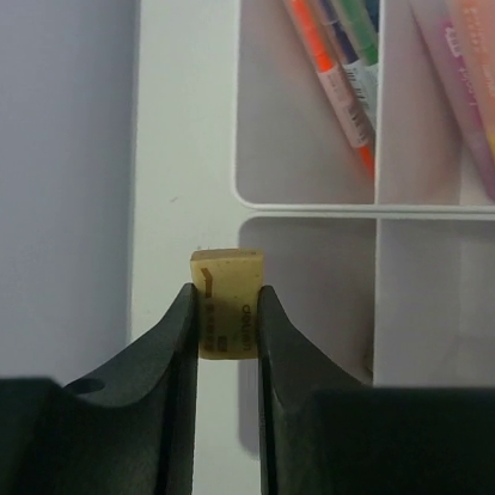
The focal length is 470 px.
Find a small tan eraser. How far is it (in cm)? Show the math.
Pixel: (228, 277)
Edges: (227, 250), (227, 359)
Size in the image = 359 - 250 = 109 px
True size ≈ 3.2 cm
Distance from the camera = focal length * true size / size in the image = 470 * 3.2 / 109 = 13.8 cm
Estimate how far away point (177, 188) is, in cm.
38.6
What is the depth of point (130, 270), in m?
0.440
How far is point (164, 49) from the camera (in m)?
0.389
